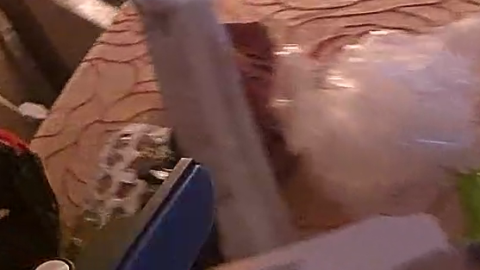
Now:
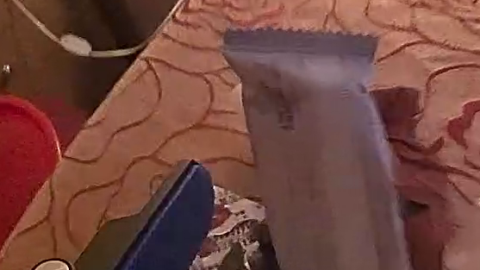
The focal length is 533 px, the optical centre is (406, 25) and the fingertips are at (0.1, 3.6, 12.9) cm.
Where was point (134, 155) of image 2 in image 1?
[85, 123]
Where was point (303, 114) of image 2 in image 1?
[173, 20]
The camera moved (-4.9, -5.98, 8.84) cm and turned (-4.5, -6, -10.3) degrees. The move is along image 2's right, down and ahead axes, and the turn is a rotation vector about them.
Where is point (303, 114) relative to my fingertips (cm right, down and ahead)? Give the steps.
In image 1: (173, 20)
Lens distortion: significant, but it mostly cancels in the depth
Corrected for the turn = (173, 20) rotated by (4.5, 6, 10.3) degrees = (243, -56)
Parallax in y = -56 − 114 = -170 px
Pixels from centre = -56 − 25 = -81 px
Depth = (focal length × move down − pixels from centre × move ahead) / parallax = (533 × (-5.98) − (-81) × 8.84) / (-170) = (-3187.34 − (-716.04)) / (-170) = -2471.3 / (-170) = 14.5 cm
Right of the camera = (x − centre x) × depth / focal length = (303 − 406) × 14.5 / 533 = -2.8 cm
Down from the camera = (y − centre y) × depth / focal length = (114 − 25) × 14.5 / 533 = 2.4 cm
From the fingertips = (right, down, depth) − fingertips = (-2.8, 2.4, 14.5) − (0.1, 3.6, 12.9) = (-2.9, -1.2, 1.6) cm
Between the fingers? no
